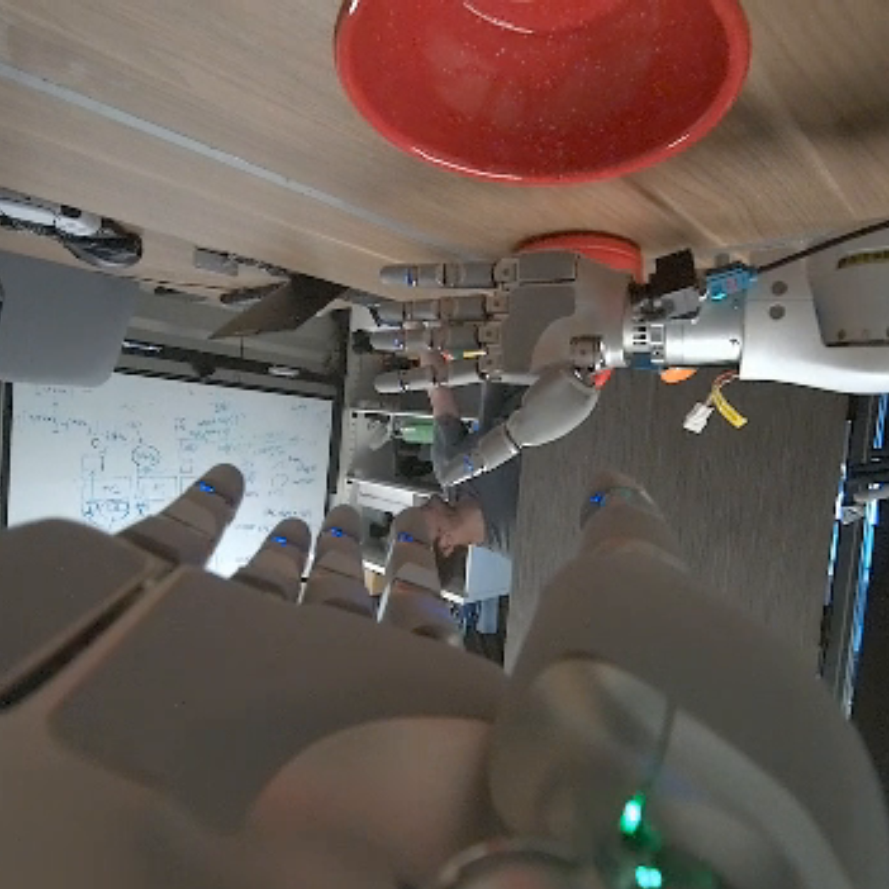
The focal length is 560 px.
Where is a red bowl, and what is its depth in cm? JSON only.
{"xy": [528, 89], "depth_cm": 28.6}
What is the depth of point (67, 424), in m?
1.86
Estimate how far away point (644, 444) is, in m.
2.03
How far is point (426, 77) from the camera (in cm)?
26.9
